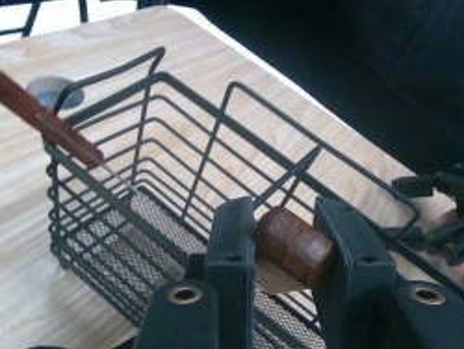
How wide do my fingers need to spread to hold the wooden handle near column 296, row 245 in inches? -> 0.5 inches
real length of the wooden handle near column 296, row 245 in inches? -> 0.7 inches
what depth is the wooden handle near column 296, row 245 at
[inches] -> 3.5 inches
